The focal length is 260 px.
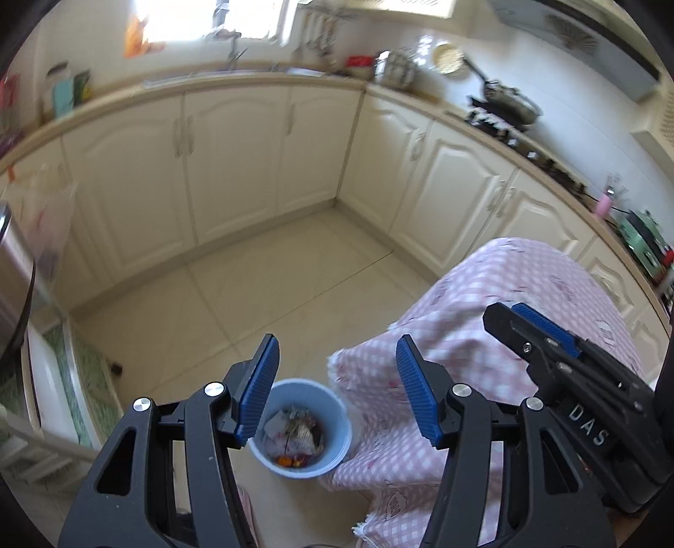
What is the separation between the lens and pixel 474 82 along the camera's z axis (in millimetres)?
1067

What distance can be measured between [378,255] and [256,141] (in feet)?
2.76

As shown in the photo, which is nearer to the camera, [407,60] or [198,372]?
[198,372]

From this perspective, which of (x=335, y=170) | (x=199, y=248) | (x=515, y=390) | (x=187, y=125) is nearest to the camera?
(x=515, y=390)

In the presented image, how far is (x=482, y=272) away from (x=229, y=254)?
111.7 centimetres

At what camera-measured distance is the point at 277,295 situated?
107.9 centimetres

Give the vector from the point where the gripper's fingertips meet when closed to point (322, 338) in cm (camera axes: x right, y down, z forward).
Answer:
(-5.6, 21.4, 85.9)

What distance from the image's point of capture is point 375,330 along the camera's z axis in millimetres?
1066

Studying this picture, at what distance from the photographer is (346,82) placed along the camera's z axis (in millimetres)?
970

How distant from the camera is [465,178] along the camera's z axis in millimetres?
935

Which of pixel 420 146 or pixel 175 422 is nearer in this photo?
pixel 175 422

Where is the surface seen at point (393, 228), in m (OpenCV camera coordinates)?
(0.299, -0.243, 1.340)

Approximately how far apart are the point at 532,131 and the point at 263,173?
1.44 metres

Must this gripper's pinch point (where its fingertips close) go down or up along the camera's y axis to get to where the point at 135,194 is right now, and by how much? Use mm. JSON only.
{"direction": "up", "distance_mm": 315}

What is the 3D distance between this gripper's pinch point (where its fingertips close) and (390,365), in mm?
263

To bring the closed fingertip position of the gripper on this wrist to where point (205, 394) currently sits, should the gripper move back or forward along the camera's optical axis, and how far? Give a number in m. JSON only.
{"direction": "back", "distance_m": 0.059}

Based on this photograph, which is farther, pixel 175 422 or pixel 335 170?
pixel 335 170

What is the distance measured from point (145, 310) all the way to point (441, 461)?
1.12 meters

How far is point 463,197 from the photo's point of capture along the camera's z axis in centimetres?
97.9

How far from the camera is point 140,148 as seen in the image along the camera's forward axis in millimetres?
588

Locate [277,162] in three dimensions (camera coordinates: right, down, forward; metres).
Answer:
(-0.263, -0.497, 1.064)

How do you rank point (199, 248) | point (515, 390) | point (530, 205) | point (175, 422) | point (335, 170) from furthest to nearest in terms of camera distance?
point (335, 170) → point (199, 248) → point (530, 205) → point (515, 390) → point (175, 422)

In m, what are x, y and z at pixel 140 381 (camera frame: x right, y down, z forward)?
(-0.703, 0.384, 0.674)

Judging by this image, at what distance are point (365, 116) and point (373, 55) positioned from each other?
0.90 m

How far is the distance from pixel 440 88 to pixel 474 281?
5.164ft

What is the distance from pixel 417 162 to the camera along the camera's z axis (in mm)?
1067

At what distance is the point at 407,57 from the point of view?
1.10 metres
